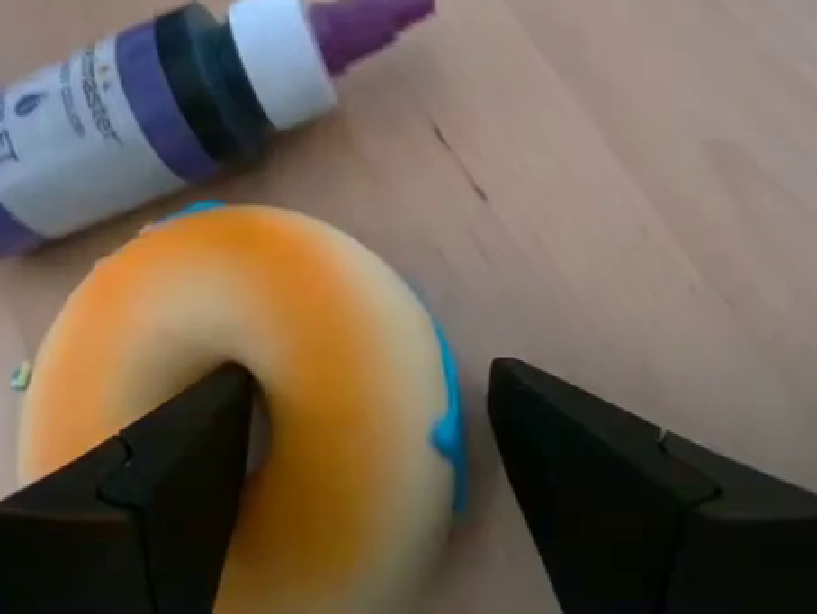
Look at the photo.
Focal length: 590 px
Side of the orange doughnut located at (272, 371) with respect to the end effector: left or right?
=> Hmm, left.
